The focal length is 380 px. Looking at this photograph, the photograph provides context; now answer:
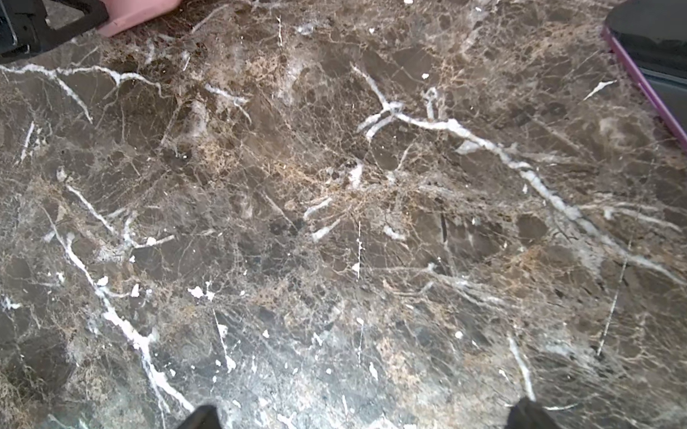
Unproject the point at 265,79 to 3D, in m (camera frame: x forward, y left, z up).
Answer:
(0.296, 0.060, 0.098)

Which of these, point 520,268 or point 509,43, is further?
point 509,43

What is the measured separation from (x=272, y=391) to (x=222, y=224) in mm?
118

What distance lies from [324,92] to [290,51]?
48 millimetres

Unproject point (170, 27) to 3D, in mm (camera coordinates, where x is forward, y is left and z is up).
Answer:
(348, 155, 159)

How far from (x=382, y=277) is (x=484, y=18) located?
16.9 centimetres

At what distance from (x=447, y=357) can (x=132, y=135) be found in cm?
31.5

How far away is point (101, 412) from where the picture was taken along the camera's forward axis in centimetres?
30.9

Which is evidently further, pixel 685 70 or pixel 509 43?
pixel 509 43

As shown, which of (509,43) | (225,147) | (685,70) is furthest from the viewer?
(225,147)

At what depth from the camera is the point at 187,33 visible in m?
0.339

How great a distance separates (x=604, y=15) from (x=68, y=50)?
0.478 metres

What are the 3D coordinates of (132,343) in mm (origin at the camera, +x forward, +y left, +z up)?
(307, 165, -95)

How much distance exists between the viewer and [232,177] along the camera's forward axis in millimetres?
294

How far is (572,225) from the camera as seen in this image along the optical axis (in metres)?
0.197

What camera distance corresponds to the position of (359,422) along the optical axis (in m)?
0.227

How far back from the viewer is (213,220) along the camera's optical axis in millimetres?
294

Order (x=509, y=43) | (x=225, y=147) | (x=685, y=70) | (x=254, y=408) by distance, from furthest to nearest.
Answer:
(x=225, y=147) → (x=254, y=408) → (x=509, y=43) → (x=685, y=70)

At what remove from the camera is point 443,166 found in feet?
0.755

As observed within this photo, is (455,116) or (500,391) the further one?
(455,116)

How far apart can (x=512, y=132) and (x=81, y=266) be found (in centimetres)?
36.4

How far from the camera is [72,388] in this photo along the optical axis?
32.6 centimetres

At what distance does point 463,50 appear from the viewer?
0.777ft
